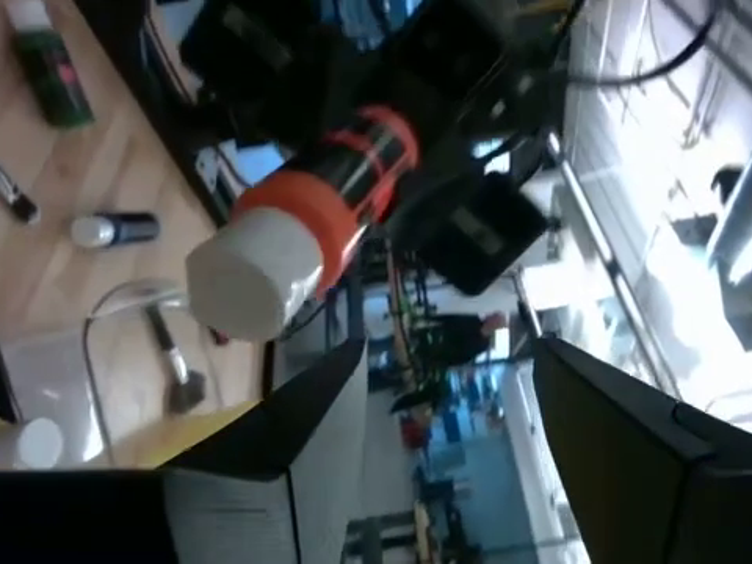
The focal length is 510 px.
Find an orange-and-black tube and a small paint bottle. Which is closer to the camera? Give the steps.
Orange-and-black tube: at (331, 187), depth ≈ 14.5 cm
Small paint bottle: at (38, 46), depth ≈ 41.1 cm
Depths: 14.5 < 41.1
Closer to the camera: orange-and-black tube
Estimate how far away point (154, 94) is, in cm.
59.1
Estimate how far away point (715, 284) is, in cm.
305.3
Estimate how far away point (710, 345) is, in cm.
321.8
